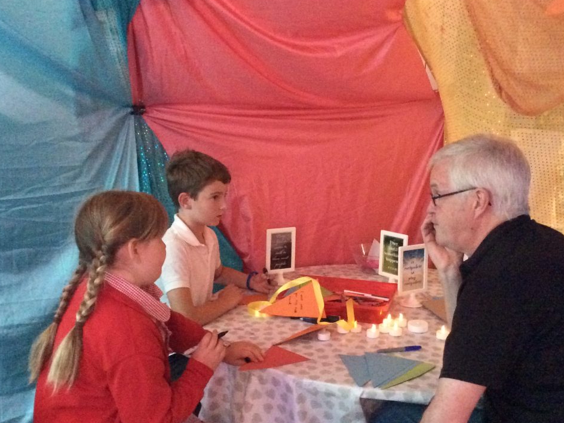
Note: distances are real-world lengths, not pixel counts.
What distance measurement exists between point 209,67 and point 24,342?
1.38 m

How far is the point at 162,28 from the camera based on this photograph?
236 cm

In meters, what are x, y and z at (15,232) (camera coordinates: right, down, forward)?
(-1.05, 0.08, 2.23)

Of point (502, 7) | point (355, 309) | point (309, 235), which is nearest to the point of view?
point (355, 309)

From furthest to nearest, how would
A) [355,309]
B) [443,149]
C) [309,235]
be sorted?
1. [309,235]
2. [355,309]
3. [443,149]

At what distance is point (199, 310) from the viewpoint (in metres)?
2.02

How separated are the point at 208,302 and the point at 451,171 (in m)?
1.08

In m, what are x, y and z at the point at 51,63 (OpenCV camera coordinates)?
(-0.88, -0.57, 2.17)

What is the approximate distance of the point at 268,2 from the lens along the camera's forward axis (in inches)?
96.3

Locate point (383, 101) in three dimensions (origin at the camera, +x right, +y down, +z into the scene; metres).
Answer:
(0.51, -0.54, 2.82)

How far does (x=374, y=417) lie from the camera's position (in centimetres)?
177

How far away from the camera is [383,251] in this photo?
7.99 feet

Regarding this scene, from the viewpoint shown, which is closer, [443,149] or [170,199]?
[443,149]

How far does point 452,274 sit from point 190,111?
4.43 ft

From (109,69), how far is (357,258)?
139 centimetres

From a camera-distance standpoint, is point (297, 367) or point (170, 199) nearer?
point (297, 367)

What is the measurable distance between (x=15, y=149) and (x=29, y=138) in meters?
0.07

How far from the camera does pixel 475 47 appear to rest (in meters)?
2.51

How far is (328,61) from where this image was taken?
259 centimetres

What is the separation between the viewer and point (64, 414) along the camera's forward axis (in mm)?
1387

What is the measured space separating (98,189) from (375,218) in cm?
137

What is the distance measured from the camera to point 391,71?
2.72m
